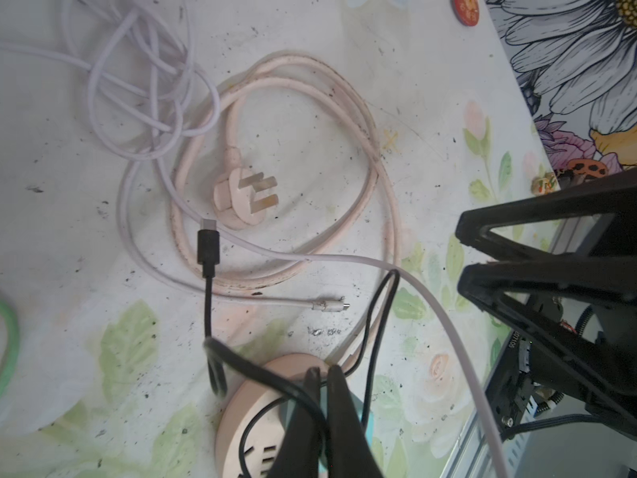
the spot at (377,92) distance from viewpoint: 252 millimeters
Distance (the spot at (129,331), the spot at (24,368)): 46 millimeters
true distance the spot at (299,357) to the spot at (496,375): 268 millimeters
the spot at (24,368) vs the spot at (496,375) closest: the spot at (24,368)
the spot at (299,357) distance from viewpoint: 211 millimeters
